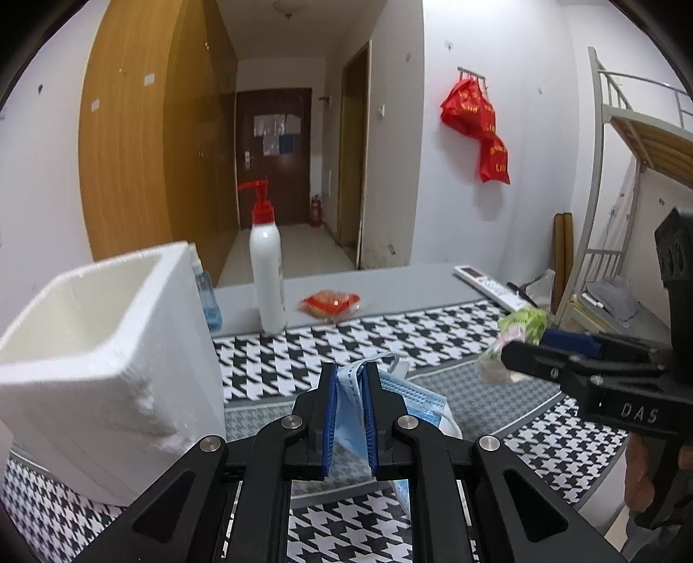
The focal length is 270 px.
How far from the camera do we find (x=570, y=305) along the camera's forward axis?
1.046m

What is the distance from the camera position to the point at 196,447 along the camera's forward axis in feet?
0.203

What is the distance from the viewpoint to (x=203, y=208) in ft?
5.662

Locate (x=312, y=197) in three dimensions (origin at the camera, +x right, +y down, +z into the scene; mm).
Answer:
(-517, -1496, 3604)

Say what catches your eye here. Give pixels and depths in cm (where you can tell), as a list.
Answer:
- white pump bottle (267, 260): 30.7 cm
- houndstooth cloth (433, 329): 38.0 cm
- blue face mask (349, 403): 12.0 cm
- white foam box (100, 373)
- red packet (330, 303): 39.3 cm

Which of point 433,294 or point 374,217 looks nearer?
point 433,294

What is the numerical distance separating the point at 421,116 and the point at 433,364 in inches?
50.48

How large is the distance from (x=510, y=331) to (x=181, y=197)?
1642 millimetres

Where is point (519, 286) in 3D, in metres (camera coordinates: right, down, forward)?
(1.285, -0.110, 1.704)

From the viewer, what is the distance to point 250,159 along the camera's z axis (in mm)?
3110

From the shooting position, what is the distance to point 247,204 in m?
3.404

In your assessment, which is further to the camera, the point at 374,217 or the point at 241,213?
the point at 241,213

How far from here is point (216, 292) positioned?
457 millimetres

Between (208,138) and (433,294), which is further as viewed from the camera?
(208,138)

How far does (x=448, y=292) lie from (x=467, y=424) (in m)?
0.293

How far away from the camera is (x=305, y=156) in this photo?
3.296 m

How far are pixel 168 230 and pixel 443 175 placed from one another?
145.6cm

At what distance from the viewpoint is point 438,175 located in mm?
1229
